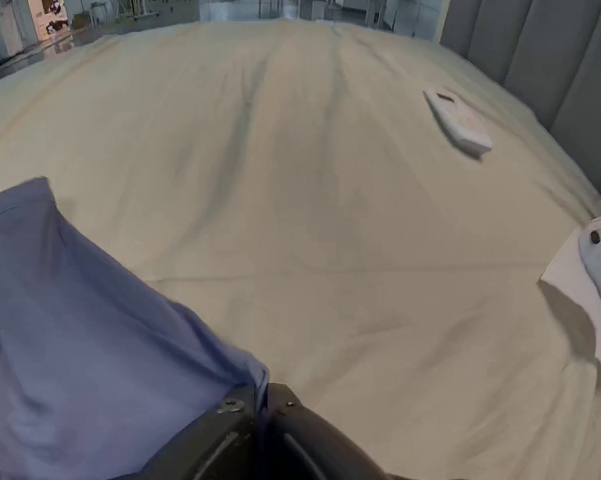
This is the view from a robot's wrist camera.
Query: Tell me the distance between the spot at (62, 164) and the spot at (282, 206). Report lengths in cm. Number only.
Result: 21.1
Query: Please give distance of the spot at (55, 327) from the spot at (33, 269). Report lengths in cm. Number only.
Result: 4.7
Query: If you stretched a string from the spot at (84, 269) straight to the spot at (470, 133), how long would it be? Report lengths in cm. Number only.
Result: 38.4
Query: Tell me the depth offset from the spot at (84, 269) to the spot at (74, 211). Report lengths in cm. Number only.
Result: 3.3
